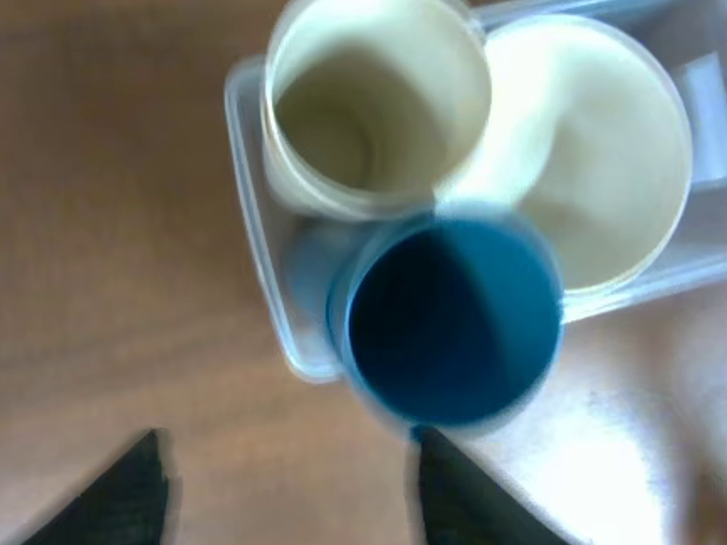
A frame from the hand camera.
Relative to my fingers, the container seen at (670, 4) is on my right.
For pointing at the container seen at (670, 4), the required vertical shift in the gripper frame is up.
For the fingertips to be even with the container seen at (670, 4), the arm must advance 307 millimeters.
